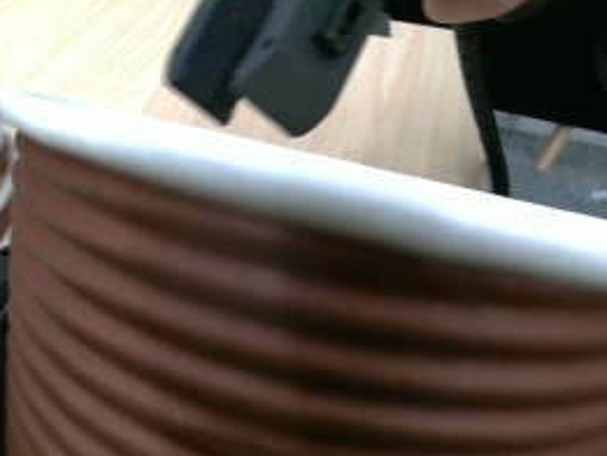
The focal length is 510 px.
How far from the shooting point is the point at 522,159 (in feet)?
5.00

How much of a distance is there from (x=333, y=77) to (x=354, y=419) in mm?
95

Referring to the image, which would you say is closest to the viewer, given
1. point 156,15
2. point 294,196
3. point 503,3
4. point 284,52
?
point 294,196

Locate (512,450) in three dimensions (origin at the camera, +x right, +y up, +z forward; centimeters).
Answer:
(2.0, -2.2, 5.3)

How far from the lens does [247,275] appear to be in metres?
0.04

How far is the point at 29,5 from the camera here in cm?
43.4

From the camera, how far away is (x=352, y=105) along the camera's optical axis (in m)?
0.37

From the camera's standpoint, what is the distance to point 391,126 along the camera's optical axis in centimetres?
35.4

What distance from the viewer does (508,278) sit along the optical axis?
0.04 m

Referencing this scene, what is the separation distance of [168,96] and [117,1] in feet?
0.60

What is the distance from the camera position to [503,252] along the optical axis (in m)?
0.04

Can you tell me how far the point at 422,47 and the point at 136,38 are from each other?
0.24 metres

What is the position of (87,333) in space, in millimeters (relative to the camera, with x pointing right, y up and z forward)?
(-22, -11, 48)

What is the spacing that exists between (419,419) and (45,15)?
493 millimetres

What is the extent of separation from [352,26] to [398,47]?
343mm

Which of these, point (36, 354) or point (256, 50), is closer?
point (36, 354)

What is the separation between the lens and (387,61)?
0.42 meters

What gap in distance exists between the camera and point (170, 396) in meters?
0.05

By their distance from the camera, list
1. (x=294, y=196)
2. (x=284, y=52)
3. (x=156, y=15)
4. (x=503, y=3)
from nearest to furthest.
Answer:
(x=294, y=196), (x=284, y=52), (x=503, y=3), (x=156, y=15)

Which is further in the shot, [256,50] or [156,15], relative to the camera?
[156,15]

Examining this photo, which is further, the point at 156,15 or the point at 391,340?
the point at 156,15

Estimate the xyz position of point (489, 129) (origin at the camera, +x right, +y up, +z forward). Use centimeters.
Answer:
(9.9, 5.3, 28.4)

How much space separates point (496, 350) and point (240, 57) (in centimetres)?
12.4
